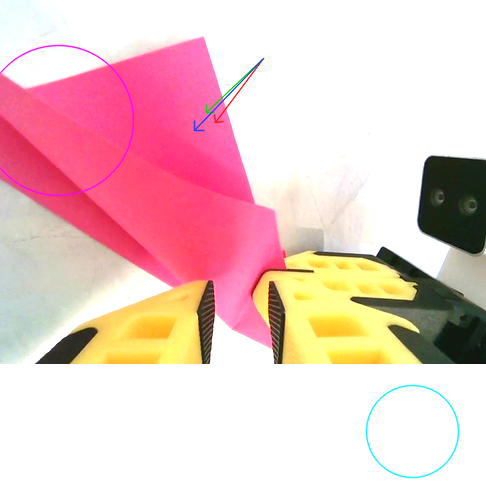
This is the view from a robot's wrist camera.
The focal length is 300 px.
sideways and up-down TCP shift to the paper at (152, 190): 2.8 cm to the left / 2.9 cm up
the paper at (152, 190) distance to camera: 9.4 cm
